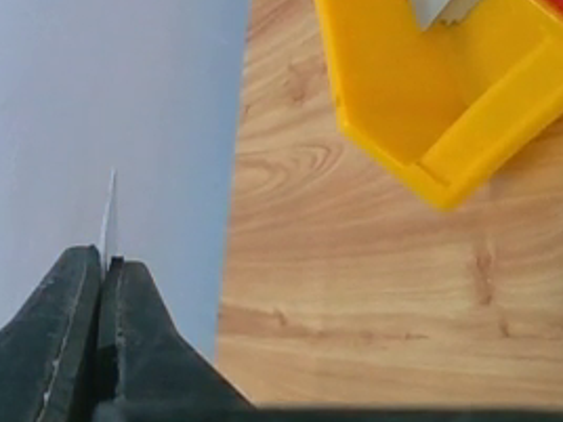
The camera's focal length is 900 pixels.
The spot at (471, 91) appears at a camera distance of 19.4 inches.
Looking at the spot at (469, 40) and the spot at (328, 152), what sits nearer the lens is the spot at (469, 40).
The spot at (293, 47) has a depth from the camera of 27.6 inches.
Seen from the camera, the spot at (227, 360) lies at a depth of 28.3 inches.
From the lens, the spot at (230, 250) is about 29.4 inches away.
